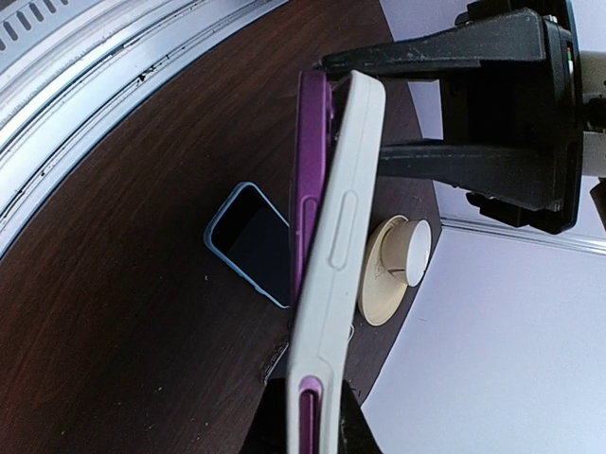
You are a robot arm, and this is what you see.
How far away does the spot at (129, 193) sit from the point where this was shot, in cm? Digits only.

22.1

How far away does the spot at (230, 59) sit from the point where this was shot, in cm? Digits only.

26.9

How far away does the spot at (515, 277) sit from the point where this was shot, in cm? Digits only.

70.3

How far away does the spot at (205, 47) sit from the point where this was shot, in cm? Digits only.

24.6

How far away does the spot at (157, 184) sit from the point where this was shot, in cm? Digits only.

24.0

